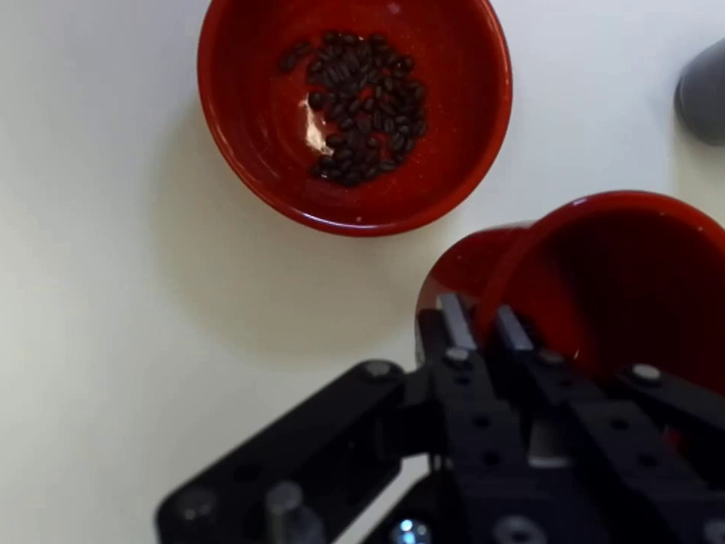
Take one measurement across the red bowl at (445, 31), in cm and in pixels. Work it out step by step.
Real span: about 15.4 cm
Edges: (206, 118), (508, 118)
Span in the image = 508 - 206 = 302 px
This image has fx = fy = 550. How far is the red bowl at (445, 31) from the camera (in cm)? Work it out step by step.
Distance from the camera = focal length * real span / span in the image = 550 * 15.4 / 302 = 28.0 cm
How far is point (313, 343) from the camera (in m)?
0.333
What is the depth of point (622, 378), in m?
0.121
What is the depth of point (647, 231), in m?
0.176
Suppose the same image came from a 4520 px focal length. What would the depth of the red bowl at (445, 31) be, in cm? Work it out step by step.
Distance from the camera = focal length * real span / span in the image = 4520 * 15.4 / 302 = 230.5 cm
